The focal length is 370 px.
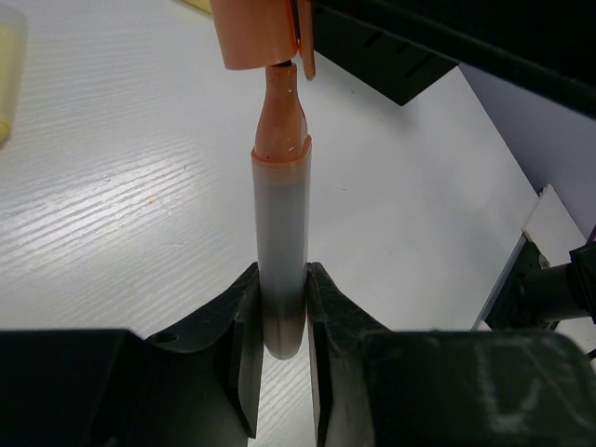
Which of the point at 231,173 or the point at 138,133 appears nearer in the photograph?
the point at 138,133

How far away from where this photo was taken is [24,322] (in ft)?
0.579

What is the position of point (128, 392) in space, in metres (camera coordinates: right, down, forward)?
(-0.015, 0.014, 0.031)

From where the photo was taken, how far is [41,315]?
0.181m

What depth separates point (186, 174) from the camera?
0.253m

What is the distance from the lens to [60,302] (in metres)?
0.187

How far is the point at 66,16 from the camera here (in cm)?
24.1

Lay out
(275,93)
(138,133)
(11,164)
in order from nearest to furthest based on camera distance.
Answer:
1. (275,93)
2. (11,164)
3. (138,133)

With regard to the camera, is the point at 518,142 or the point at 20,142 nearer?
the point at 20,142

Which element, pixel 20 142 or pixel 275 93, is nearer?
pixel 275 93

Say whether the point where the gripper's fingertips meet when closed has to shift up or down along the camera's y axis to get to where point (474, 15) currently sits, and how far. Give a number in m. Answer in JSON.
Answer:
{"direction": "up", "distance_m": 0.047}

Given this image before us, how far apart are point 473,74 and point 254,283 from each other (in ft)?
2.225

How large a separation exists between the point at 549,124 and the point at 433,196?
35.0 centimetres

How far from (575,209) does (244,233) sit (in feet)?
2.127

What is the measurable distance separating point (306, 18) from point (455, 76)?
0.608 meters

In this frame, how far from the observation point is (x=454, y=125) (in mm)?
520

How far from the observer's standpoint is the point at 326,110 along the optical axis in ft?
1.191

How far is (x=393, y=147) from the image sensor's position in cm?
40.9

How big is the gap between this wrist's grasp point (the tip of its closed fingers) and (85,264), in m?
0.124

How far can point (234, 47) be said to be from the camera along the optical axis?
0.069m

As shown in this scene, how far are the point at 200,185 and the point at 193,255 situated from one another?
0.052 m

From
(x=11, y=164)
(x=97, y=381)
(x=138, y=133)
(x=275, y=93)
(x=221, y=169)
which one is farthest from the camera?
(x=221, y=169)

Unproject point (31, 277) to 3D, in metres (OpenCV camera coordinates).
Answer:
(-0.137, 0.024, 0.184)

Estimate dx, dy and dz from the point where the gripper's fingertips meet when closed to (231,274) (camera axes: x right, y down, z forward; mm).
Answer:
(-41, 14, 98)

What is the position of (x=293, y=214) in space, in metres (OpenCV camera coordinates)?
(-0.002, -0.004, 0.095)

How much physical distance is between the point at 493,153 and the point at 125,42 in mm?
522

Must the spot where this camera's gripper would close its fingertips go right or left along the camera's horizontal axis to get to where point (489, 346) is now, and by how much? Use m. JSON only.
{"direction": "right", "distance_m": 0.023}
